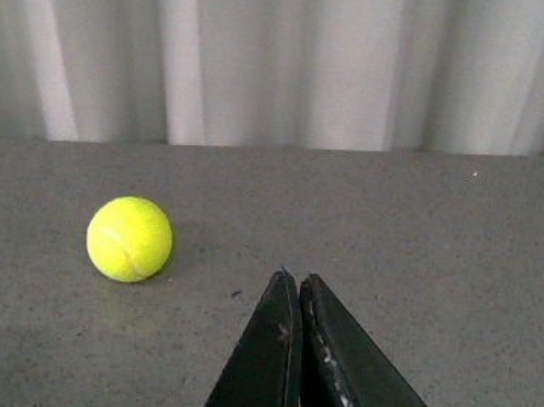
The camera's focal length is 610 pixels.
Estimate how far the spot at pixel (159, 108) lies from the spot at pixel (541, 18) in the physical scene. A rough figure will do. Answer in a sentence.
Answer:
Between the spot at pixel (541, 18) and the spot at pixel (159, 108), the distance is 0.40 metres.
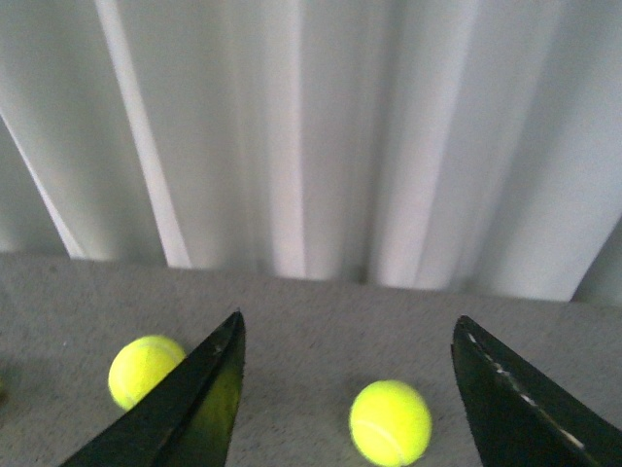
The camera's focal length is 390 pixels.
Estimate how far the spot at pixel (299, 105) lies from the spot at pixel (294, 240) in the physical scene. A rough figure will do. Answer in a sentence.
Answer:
Between the spot at pixel (294, 240) and the spot at pixel (299, 105), the distance is 0.16 metres.
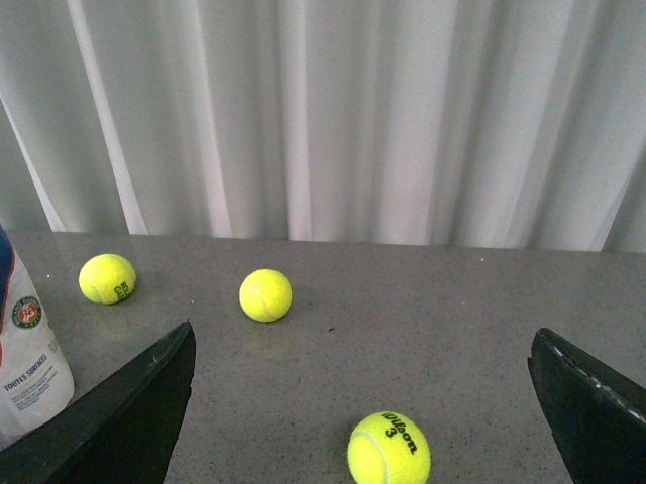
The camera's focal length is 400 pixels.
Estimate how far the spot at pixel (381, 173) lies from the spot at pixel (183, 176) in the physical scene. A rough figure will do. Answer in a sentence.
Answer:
Between the spot at pixel (183, 176) and the spot at pixel (381, 173), the distance is 0.34 metres.
